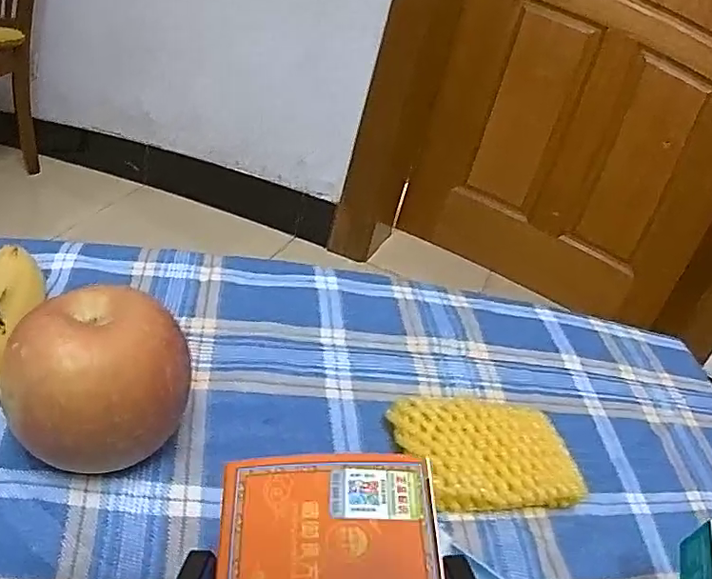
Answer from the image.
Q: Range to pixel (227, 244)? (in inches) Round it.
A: ~57 in
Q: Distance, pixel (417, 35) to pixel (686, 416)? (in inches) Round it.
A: ~42 in
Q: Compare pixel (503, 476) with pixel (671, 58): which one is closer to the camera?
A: pixel (503, 476)
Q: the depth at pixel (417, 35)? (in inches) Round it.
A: ~47 in
